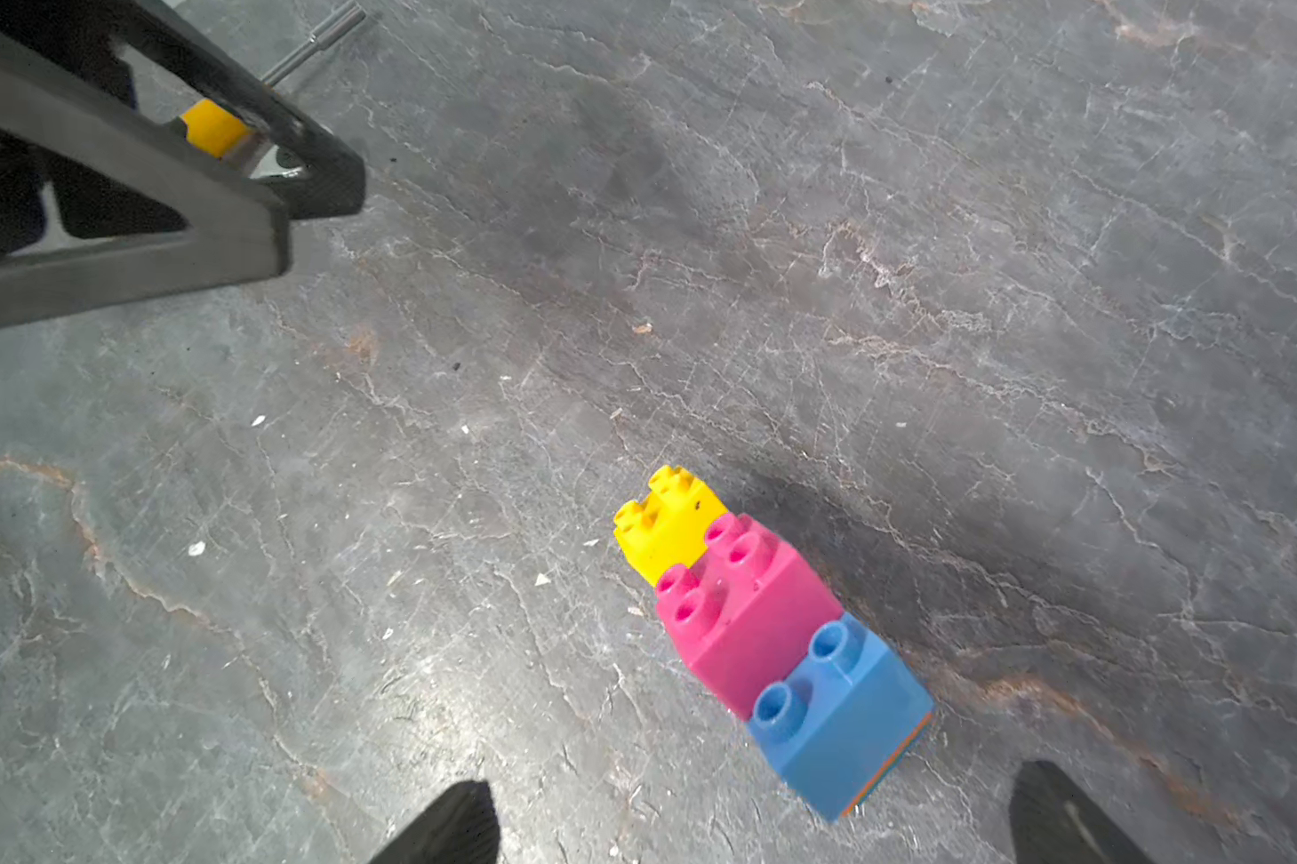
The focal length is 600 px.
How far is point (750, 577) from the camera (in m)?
0.123
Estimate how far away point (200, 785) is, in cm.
24.0
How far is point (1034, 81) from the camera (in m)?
0.278
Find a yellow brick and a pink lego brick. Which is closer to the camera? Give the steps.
Yellow brick: pixel (660, 524), depth ≈ 18.0 cm
Pink lego brick: pixel (744, 606), depth ≈ 12.0 cm
Depths: 12.0 < 18.0
Answer: pink lego brick
